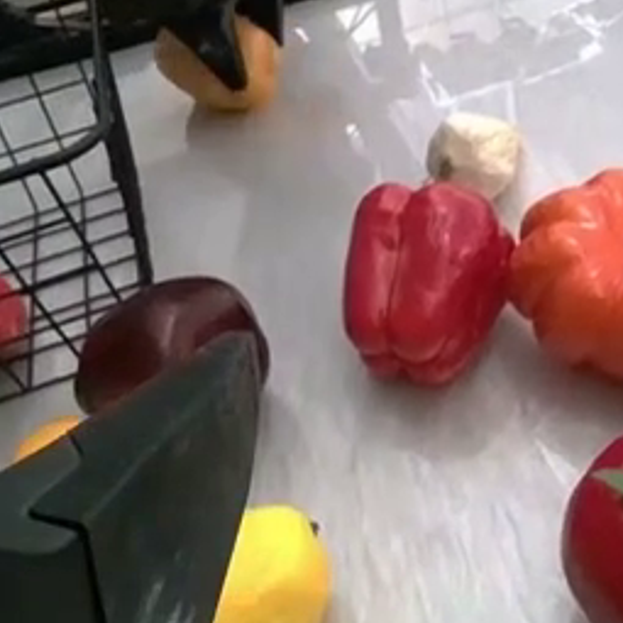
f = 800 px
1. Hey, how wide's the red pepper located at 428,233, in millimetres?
approx. 64 millimetres
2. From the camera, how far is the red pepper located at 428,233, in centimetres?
approx. 31.5 centimetres
